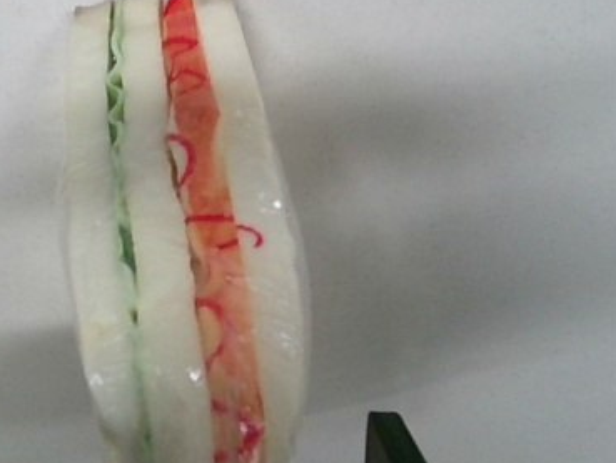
To point the jaws dead-on at the sandwich @ (182, 273), how much should they move horizontally and vertically in the gripper's frame? right: 0.002 meters, up: 0.043 meters
